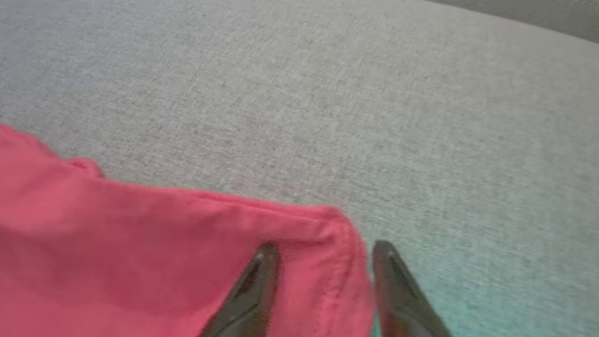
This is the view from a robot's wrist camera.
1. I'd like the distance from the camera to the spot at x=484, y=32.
7.9 in
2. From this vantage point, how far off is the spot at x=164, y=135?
5.6 in
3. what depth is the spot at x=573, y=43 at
7.9 in
